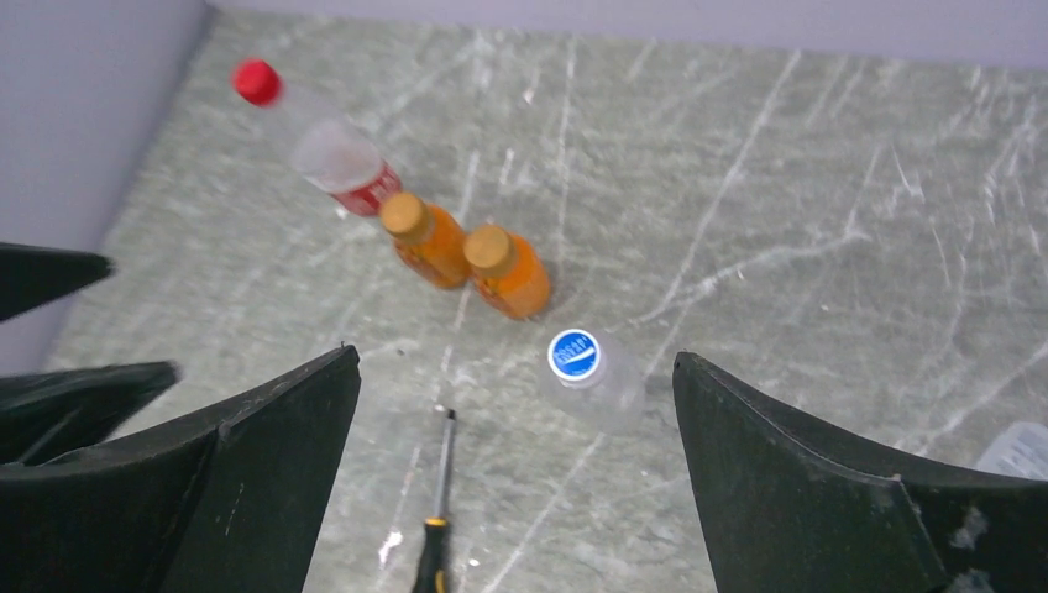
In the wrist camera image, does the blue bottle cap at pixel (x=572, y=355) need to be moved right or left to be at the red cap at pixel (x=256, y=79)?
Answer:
left
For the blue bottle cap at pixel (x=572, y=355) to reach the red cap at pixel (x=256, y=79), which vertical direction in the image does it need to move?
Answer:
up
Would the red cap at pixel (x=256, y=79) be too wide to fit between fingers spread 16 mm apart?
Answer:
yes
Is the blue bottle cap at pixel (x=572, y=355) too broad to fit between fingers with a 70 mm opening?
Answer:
no
